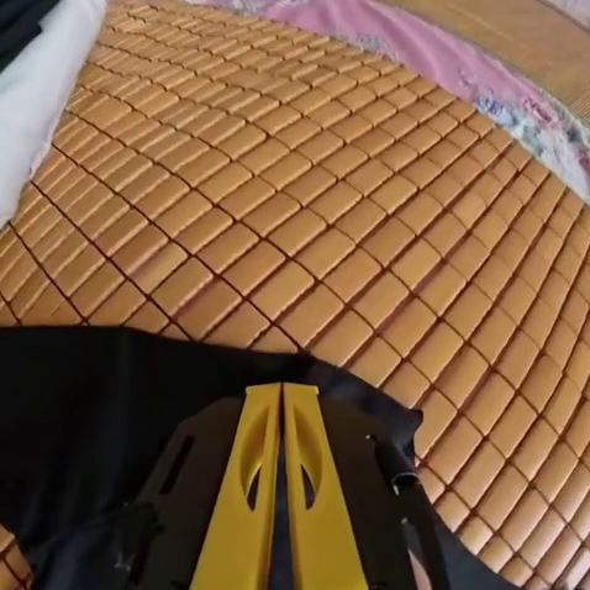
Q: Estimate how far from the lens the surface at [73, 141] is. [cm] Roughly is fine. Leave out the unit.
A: 29
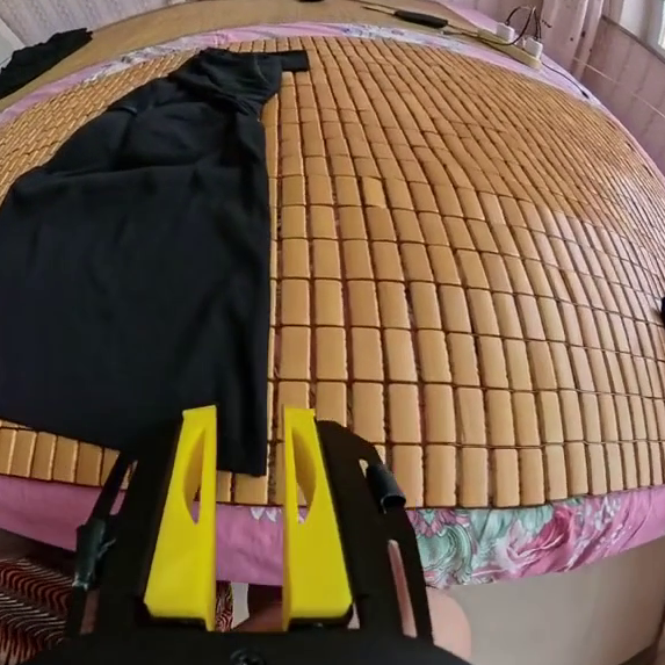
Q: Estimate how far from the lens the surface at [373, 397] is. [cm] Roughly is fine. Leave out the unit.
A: 24
